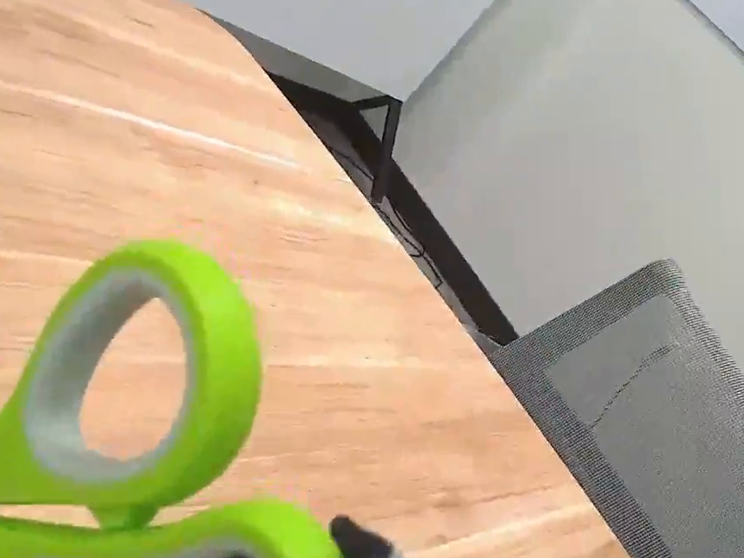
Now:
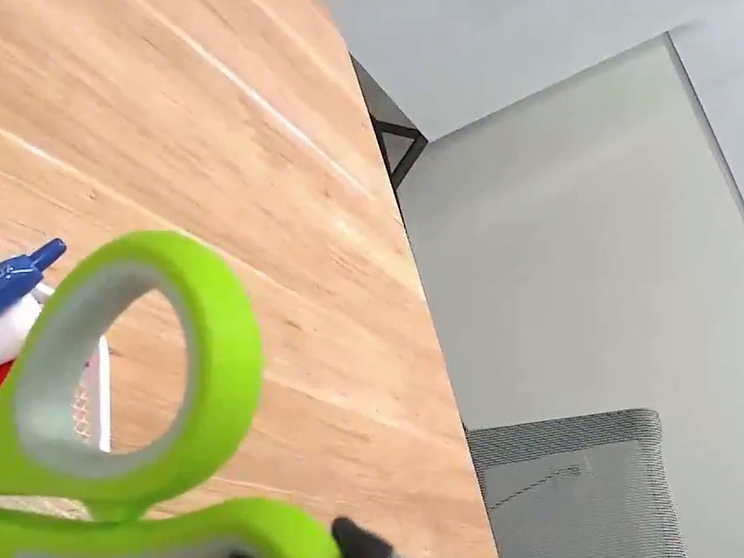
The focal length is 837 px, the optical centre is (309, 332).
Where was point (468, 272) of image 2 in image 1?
[490, 206]
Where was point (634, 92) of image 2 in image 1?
out of view
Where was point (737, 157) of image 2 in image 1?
out of view
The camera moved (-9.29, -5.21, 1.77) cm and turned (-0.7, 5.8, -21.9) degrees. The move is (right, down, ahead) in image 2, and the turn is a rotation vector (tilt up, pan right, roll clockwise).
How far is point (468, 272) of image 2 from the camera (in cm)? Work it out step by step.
Match in image 1: (490, 206)
Lens distortion: small
With the camera's turn undone = (490, 206) rotated by (0.7, -5.8, 21.9) degrees = (440, 258)
Shift in x = 440 − 468 = -28 px
Pixels from centre = 440 − 309 = 131 px
Depth = (focal length × move right − pixels from centre × move ahead) ÷ shift = (837 × (-9.29) − 131 × 1.77) ÷ (-28) = (-7775.73 − 231.87) ÷ (-28) = -8007.6 ÷ (-28) = 286.0 cm
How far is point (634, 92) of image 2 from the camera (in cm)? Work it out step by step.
Match in image 1: out of view, so can't triangulate
Estimated depth ≈ 274.0 cm
